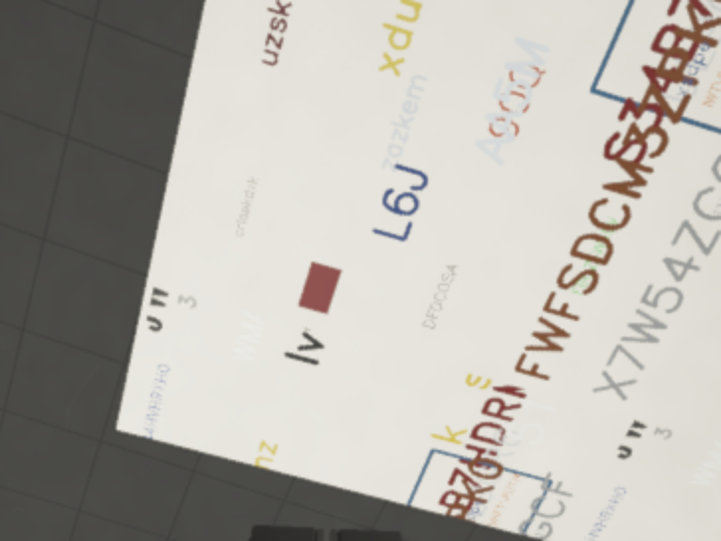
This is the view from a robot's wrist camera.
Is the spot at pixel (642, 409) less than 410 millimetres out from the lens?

Yes.

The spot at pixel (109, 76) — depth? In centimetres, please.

~20.9 centimetres.

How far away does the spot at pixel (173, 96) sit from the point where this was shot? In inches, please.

~8.3 inches.

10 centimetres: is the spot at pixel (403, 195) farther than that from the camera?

Yes.

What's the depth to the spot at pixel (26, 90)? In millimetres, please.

~210 millimetres.

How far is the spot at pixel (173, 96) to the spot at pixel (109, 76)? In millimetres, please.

~17 millimetres.

